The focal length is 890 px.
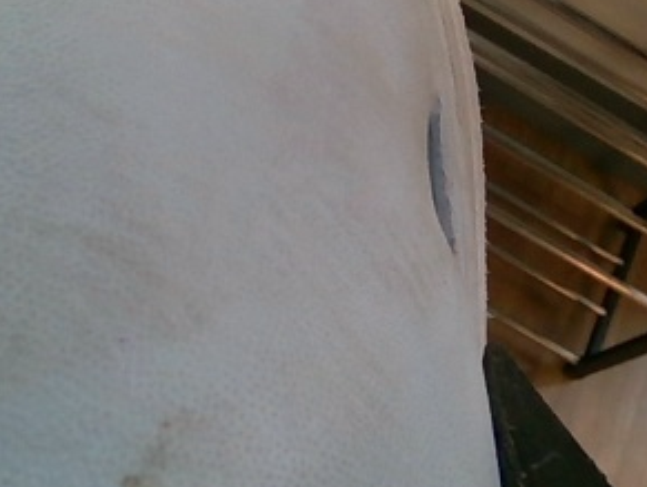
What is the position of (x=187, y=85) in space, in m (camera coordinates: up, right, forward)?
(0.012, -0.010, 0.065)

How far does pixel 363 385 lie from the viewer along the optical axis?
2.63 inches

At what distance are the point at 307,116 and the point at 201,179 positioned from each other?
0.038ft

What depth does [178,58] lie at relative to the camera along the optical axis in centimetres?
6.5

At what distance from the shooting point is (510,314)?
0.716m

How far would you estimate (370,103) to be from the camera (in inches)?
3.04

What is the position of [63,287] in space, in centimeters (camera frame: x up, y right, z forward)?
(-0.3, -1.7, 5.8)

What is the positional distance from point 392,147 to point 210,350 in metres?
0.027

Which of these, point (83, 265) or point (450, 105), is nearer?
point (83, 265)

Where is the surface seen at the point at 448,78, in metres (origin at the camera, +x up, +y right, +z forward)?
(0.018, 0.014, 0.095)

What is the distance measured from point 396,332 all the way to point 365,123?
18 mm

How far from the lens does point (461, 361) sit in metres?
0.079

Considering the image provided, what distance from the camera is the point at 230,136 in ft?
0.213

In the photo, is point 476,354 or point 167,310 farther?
point 476,354

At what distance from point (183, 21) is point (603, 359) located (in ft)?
2.199

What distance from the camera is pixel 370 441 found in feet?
0.216

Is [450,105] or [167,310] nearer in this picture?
[167,310]

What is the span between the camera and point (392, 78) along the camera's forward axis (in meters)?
0.082

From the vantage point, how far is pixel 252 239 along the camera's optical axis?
0.209 ft

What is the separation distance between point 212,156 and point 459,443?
33mm
